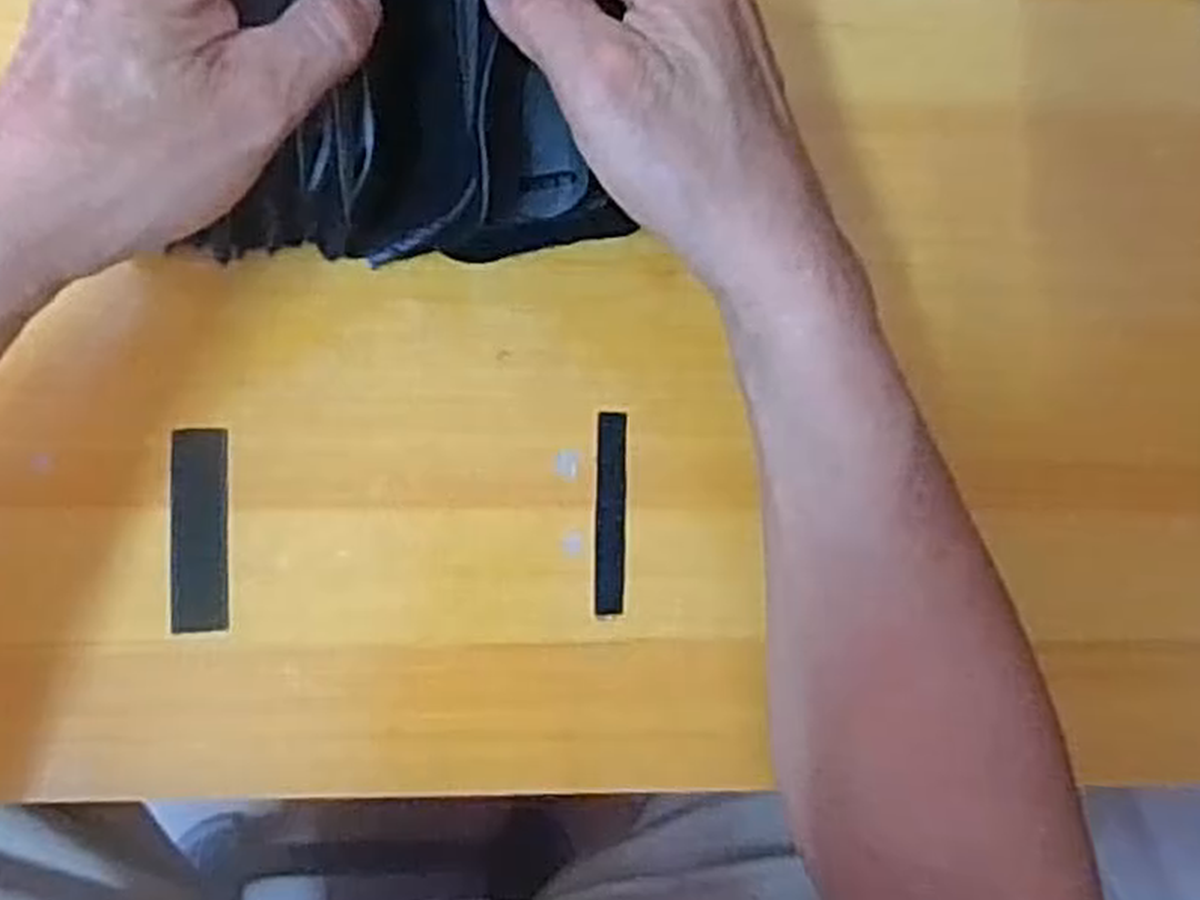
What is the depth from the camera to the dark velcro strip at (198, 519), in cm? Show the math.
Opposite edges: (198, 428), (198, 636)
True size across the view ~ 7.2 cm
Apparent size = 636 - 428 = 208 px
Focal length ~ 1060 px
Distance from the camera = focal length * true size / apparent size = 1060 * 7.2 / 208 = 36.7 cm
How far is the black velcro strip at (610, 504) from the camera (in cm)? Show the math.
Opposite edges: (612, 411), (609, 619)
True size across the view ~ 7.4 cm
Apparent size = sqrt((612 - 609)**2 + (619 - 411)**2) = 208 px
Distance from the camera = focal length * true size / apparent size = 1060 * 7.4 / 208 = 37.7 cm
